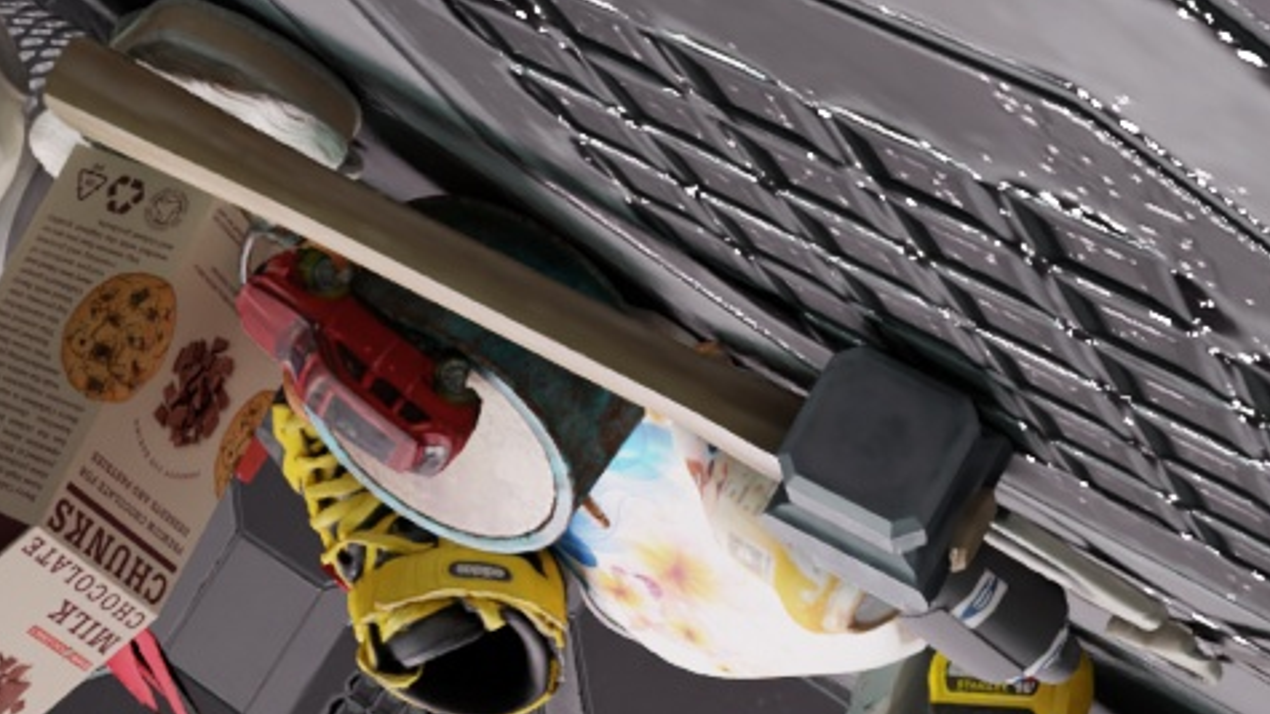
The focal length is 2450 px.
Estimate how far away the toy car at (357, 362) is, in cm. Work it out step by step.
Edge pixels: (248, 274), (454, 459)
Actual size across the line of sight ≈ 9.1 cm
Size in the image = √((454 - 248)² + (459 - 274)²) = 277 px
Distance = focal length × actual size / size in the image = 2450 × 9.1 / 277 = 80.5 cm
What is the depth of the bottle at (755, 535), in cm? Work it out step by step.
Edge pixels: (673, 422), (895, 651)
Actual size across the line of sight ≈ 10.5 cm
Size in the image = √((895 - 673)² + (651 - 422)²) = 319 px
Distance = focal length × actual size / size in the image = 2450 × 10.5 / 319 = 80.6 cm
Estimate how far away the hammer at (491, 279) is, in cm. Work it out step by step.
Edge pixels: (57, 71), (932, 506)
Actual size across the line of sight ≈ 29.6 cm
Size in the image = √((932 - 57)² + (506 - 71)²) = 977 px
Distance = focal length × actual size / size in the image = 2450 × 29.6 / 977 = 74.2 cm
